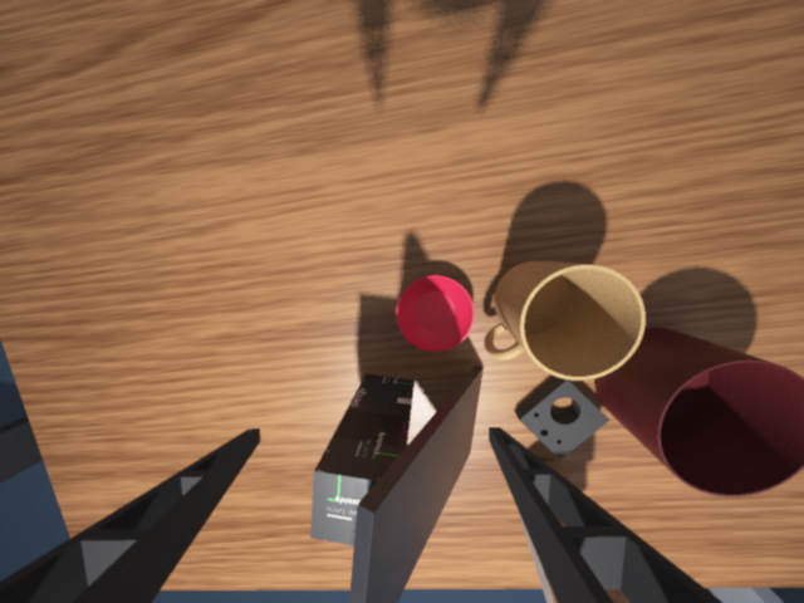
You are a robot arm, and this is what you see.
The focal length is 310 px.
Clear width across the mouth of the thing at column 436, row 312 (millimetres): 88 mm
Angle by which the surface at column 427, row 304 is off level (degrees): 0°
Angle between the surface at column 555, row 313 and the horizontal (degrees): 1°
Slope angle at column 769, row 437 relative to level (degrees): 90°
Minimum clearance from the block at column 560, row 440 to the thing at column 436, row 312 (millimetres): 121 mm
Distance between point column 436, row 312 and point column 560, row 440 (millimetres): 219 mm
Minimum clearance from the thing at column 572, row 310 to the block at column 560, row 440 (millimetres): 52 mm
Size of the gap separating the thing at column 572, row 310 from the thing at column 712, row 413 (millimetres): 60 mm
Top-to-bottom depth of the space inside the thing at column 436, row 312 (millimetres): 21 mm
